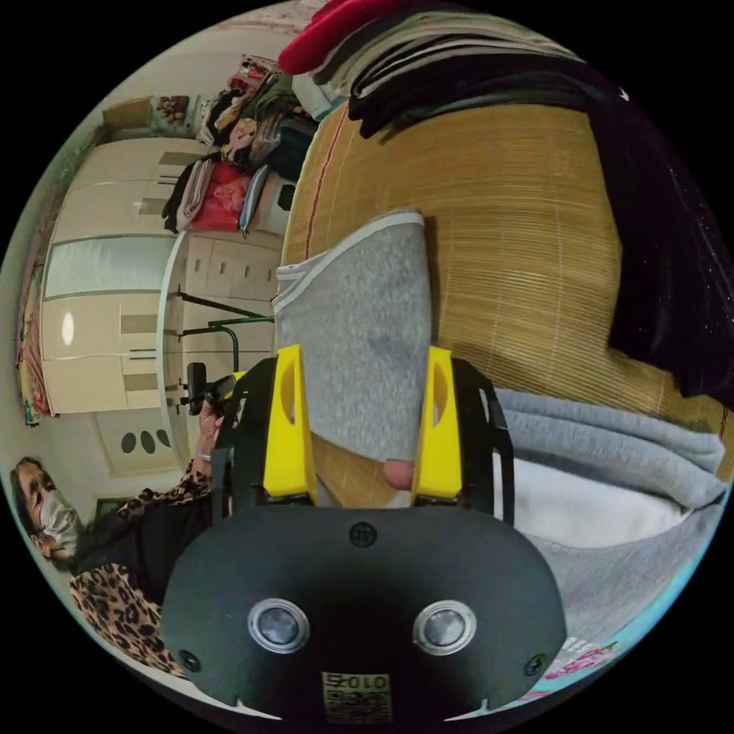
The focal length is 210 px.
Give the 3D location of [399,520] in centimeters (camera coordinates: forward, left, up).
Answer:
(4.7, -0.8, -3.7)

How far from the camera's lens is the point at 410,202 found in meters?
0.184

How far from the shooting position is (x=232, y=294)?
139.7cm

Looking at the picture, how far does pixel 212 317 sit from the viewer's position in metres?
1.351

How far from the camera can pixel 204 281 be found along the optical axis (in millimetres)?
1229

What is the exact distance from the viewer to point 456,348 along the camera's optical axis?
16.3cm

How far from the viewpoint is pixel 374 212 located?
225mm

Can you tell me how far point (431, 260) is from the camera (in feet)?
0.562

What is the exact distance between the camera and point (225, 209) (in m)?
0.903

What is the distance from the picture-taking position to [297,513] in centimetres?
4.8

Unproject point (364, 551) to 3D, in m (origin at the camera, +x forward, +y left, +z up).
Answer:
(0.041, 0.001, -0.042)
